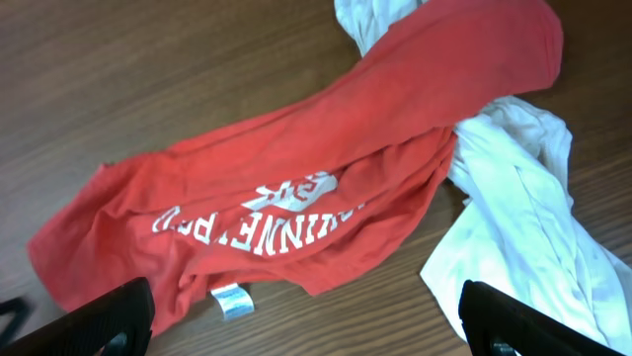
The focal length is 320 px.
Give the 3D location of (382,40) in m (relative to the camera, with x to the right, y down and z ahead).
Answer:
(0.067, -0.132, 0.309)

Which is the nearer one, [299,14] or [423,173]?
[423,173]

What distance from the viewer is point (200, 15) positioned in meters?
0.394

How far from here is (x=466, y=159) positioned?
1.011ft

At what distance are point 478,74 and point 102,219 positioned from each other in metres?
0.415

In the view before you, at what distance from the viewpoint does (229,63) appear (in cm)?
37.9

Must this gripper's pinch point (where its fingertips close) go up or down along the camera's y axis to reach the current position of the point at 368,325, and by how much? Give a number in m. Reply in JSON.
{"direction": "down", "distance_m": 0.111}

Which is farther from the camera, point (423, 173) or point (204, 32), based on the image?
point (204, 32)

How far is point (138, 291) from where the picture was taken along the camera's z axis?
8.7 centimetres

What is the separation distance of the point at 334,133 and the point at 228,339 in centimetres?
23.7

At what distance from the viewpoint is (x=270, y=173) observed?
347mm

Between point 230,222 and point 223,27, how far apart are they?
0.236 meters

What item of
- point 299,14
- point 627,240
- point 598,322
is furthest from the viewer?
point 299,14

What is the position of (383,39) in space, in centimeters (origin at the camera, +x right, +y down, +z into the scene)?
(6.8, -13.3, 30.8)

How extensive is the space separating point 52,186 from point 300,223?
0.311m

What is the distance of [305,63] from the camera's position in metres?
0.366

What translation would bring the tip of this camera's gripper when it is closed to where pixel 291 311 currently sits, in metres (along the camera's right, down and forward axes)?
(-0.021, 0.101, 0.230)

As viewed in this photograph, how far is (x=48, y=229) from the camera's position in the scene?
353 mm

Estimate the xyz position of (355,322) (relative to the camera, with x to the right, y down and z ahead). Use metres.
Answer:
(0.042, 0.144, 0.316)

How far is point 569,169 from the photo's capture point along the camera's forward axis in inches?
12.34

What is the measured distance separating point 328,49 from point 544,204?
0.878ft

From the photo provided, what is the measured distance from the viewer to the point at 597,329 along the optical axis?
0.869 feet

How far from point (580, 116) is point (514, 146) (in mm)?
94

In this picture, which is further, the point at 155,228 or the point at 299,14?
the point at 299,14

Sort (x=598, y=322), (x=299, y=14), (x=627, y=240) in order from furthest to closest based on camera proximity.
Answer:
(x=299, y=14) → (x=627, y=240) → (x=598, y=322)

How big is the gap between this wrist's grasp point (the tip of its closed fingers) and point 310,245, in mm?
217

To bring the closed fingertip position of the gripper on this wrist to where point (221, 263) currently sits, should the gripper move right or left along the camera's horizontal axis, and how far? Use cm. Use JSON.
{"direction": "left", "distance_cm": 9.0}
